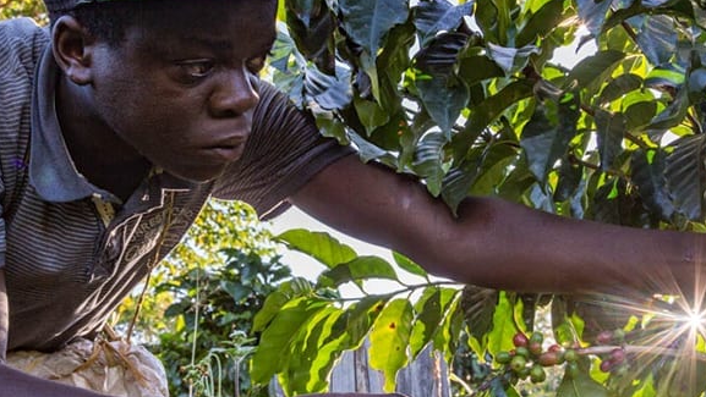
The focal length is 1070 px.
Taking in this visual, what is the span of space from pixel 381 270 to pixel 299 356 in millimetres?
198

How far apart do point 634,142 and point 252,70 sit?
541mm

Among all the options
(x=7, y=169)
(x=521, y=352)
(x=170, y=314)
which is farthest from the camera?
(x=170, y=314)

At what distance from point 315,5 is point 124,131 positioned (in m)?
0.30

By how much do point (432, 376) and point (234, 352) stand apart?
23.9 inches

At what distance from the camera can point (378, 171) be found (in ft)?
5.30

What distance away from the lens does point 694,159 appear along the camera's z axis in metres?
1.33

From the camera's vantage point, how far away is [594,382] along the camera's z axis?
50.0 inches

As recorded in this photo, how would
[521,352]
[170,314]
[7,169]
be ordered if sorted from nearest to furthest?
[521,352] < [7,169] < [170,314]

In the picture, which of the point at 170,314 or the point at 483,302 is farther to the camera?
the point at 170,314

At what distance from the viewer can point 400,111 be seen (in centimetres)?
149

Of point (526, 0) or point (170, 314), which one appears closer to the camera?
point (526, 0)

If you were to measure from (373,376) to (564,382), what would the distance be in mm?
2146

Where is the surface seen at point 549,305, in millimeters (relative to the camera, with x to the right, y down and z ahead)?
(313, 171, 1696)

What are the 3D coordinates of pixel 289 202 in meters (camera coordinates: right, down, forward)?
(-0.11, 0.01, 1.77)

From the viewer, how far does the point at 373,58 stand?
1251 millimetres

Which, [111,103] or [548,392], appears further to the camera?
[548,392]

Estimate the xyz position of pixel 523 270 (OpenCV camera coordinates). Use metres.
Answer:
(0.24, 0.10, 1.48)

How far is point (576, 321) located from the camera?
1.72 meters

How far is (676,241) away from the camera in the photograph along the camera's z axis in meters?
1.41

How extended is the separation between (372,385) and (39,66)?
200 cm

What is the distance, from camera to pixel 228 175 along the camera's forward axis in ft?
5.83

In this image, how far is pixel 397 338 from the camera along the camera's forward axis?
1.68 metres
